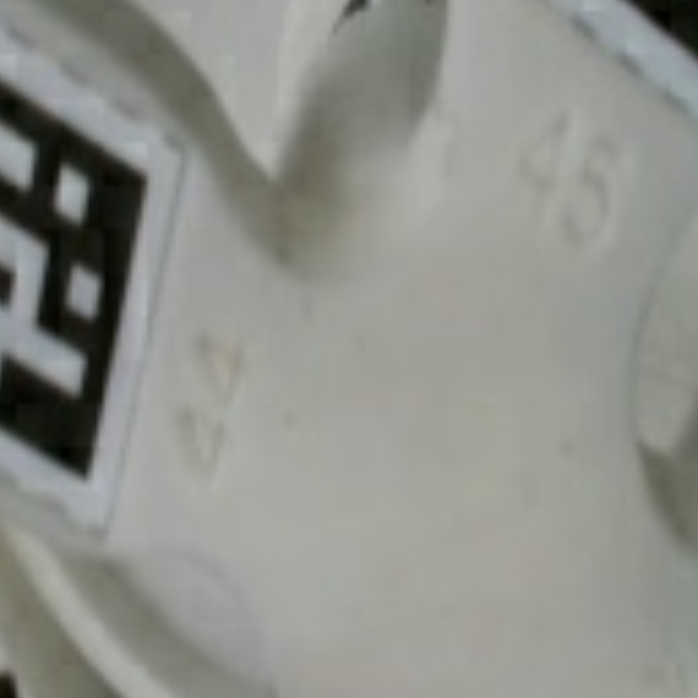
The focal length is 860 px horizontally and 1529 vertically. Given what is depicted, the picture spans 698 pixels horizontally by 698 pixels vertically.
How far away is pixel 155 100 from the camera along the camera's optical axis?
7.7 cm

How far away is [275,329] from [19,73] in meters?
0.026

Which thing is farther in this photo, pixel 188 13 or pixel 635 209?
pixel 188 13

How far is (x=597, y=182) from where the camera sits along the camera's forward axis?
7.9cm

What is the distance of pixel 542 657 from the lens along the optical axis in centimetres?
9.1

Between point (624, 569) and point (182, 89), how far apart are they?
0.170 ft

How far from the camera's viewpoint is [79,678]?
0.207 metres

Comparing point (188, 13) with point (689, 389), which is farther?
point (689, 389)

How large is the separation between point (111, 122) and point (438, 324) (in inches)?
1.26

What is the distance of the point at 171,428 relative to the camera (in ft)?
0.274

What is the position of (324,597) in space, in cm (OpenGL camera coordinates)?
(-0.3, -1.4, -8.9)

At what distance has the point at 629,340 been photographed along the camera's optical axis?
0.083 m

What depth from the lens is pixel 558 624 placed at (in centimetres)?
9.0

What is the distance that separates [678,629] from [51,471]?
64mm

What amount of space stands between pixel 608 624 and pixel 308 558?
0.103 ft

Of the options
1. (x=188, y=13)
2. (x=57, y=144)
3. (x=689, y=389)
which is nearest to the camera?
(x=57, y=144)

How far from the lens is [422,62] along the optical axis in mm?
108

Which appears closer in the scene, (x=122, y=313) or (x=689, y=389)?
(x=122, y=313)

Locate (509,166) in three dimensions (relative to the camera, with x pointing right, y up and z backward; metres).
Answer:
(0.015, 0.009, -0.078)

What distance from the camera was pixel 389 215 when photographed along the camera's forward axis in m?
0.082

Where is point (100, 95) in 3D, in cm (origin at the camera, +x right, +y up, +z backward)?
(-2.2, 1.3, -7.6)

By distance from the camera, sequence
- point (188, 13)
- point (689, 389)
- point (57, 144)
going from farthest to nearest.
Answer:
point (689, 389)
point (188, 13)
point (57, 144)
